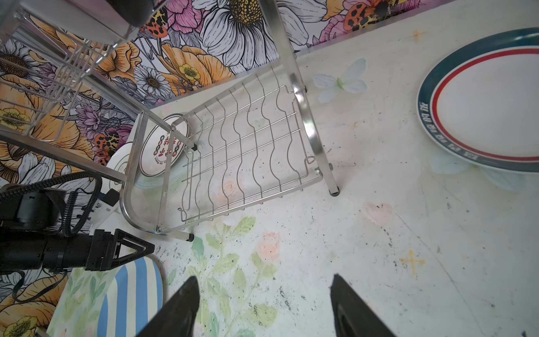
### How much farther forward along the gripper's axis is the chrome dish rack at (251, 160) than the fingertips, in mm? Digits only.
311

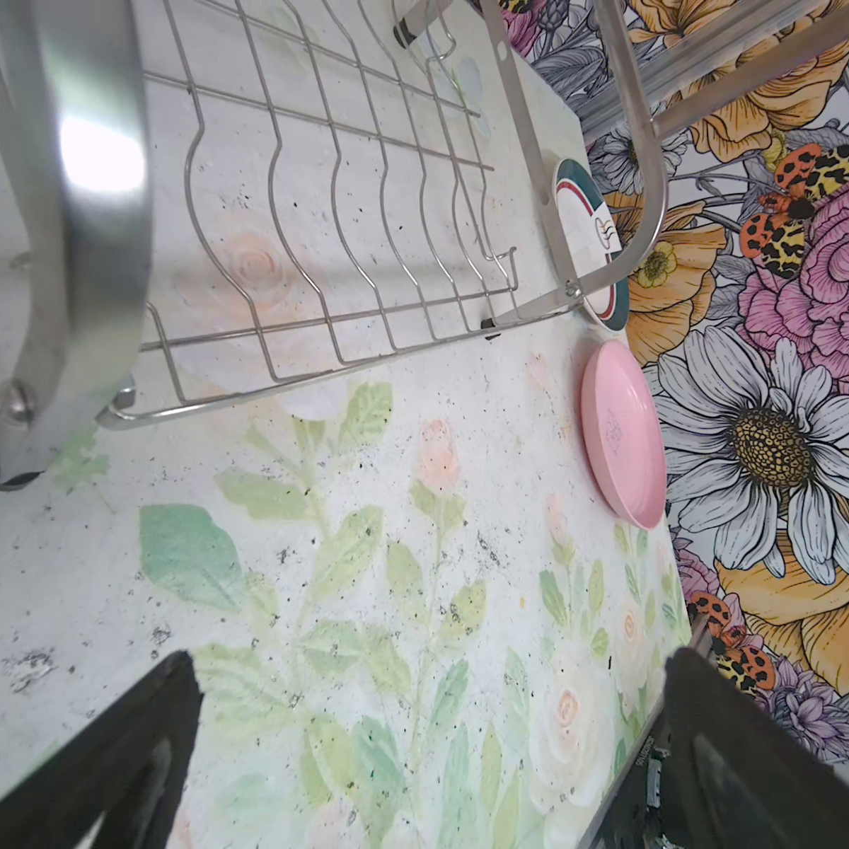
### How much farther forward along the gripper's axis is the dish rack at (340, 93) than the fingertips, in mm? Digits only.
298

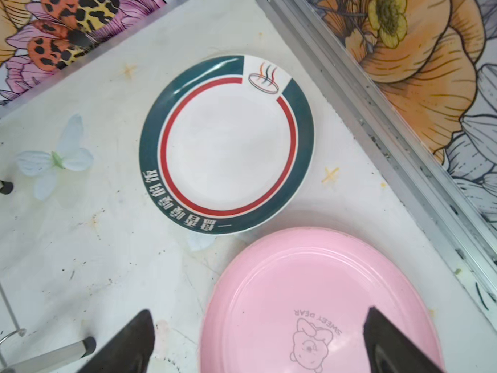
### How much farther forward along the gripper's axis is the round teal-banded plate at (227, 139) than the fingertips, in mm? Digits only.
220

